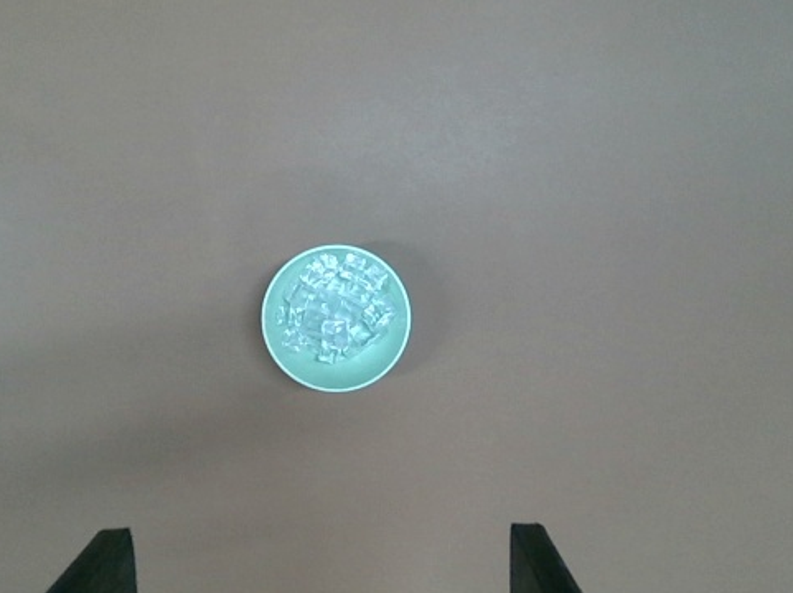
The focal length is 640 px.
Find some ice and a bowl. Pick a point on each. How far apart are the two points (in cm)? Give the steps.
Ice: pixel (335, 313), depth ~ 59.9 cm
Bowl: pixel (338, 374), depth ~ 60.3 cm
Offset in the image plane ~ 5.8 cm
Depth offset = 60.3 - 59.9 = 0.4 cm
Straight-line distance = sqrt(offset in the image plane**2 + depth offset**2) = sqrt(5.8**2 + 0.4**2) = 5.8 cm
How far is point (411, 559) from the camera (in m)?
0.668
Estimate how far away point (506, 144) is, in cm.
61.3
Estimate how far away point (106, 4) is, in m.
0.583
